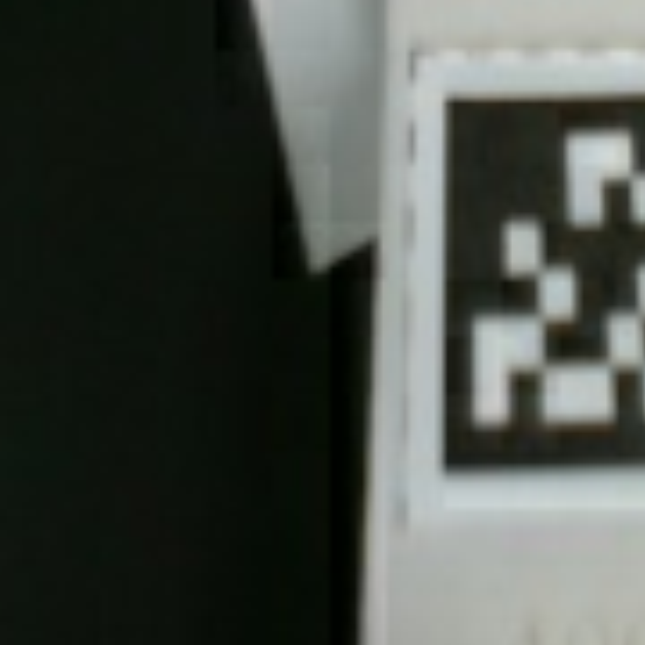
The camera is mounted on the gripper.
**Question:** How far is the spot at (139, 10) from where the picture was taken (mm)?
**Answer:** Approximately 146 mm

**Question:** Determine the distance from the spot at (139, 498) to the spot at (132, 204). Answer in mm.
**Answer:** Approximately 22 mm

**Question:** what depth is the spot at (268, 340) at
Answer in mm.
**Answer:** Approximately 130 mm

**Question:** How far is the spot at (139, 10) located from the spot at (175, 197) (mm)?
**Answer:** Approximately 17 mm

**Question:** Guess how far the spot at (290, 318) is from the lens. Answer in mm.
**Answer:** Approximately 130 mm

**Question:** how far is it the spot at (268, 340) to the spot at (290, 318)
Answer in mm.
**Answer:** Approximately 3 mm

